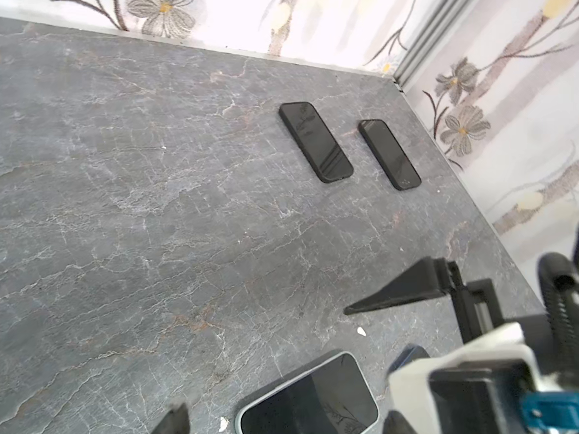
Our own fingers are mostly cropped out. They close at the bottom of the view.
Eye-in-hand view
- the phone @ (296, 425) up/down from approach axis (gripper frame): down 0.201 m
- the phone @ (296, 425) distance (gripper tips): 0.246 m
